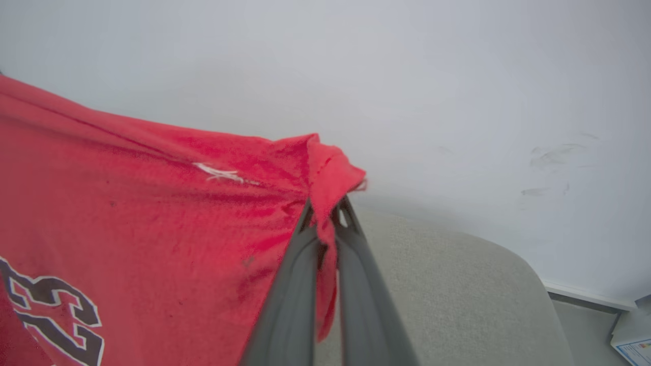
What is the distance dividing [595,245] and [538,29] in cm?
54.1

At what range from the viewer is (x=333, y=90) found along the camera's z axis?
0.46 m

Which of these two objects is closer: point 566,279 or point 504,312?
point 504,312

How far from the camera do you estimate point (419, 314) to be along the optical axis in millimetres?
307

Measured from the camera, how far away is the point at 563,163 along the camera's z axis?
0.44 m

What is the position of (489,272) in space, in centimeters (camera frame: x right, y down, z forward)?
(25.1, 14.0, 36.9)

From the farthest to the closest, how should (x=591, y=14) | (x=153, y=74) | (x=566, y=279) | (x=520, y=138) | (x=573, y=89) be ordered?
(x=566, y=279) > (x=153, y=74) > (x=520, y=138) > (x=573, y=89) > (x=591, y=14)

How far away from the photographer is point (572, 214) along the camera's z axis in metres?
0.51

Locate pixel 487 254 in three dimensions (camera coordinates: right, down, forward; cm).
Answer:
(26.5, 12.1, 39.5)

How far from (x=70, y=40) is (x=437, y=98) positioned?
0.77 metres

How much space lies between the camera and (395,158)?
52.1 centimetres

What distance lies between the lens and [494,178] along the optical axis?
0.50m

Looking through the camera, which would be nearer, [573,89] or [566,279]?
[573,89]

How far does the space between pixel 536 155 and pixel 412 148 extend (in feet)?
0.72

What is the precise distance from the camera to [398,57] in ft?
1.30

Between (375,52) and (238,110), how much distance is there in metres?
0.30

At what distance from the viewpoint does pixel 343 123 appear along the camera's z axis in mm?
495

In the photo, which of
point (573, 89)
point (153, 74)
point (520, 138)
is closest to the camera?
point (573, 89)

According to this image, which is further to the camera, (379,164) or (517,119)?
(379,164)

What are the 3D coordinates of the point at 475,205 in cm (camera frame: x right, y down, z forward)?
(34.0, 5.6, 55.1)

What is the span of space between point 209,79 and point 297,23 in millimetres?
220

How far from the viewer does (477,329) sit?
0.30m

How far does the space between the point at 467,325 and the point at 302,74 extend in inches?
18.00
